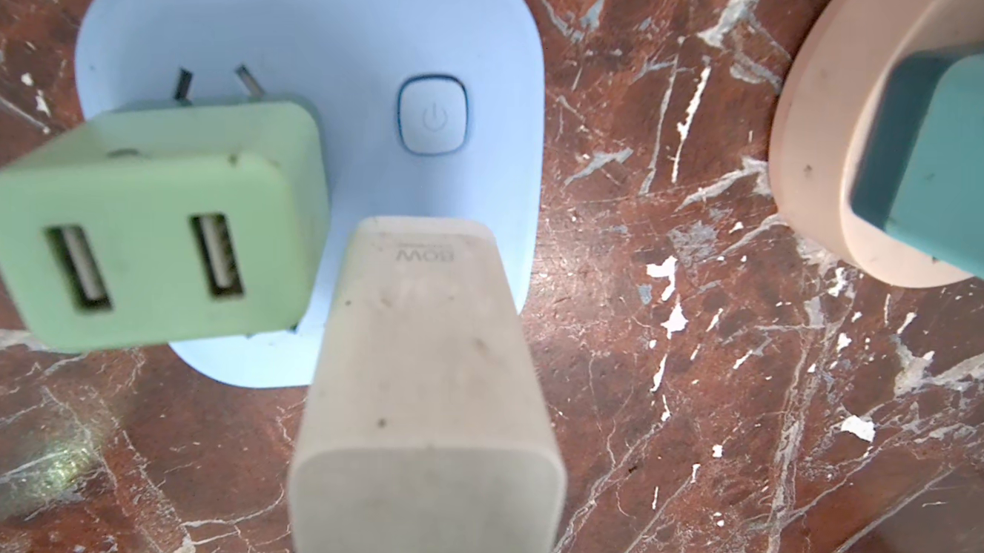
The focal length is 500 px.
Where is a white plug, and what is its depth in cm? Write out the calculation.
Location: (426, 468)
Edges: (294, 458), (560, 458)
Size in pixels = 560 − 294 = 266 px
Actual size ≈ 2.9 cm
Distance from the camera = focal length × actual size ÷ size in pixels = 500 × 2.9 ÷ 266 = 5.5 cm
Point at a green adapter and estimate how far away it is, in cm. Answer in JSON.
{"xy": [154, 227], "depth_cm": 6.6}
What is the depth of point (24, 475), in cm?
17.8
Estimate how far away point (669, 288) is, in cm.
18.2
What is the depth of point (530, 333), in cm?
18.2
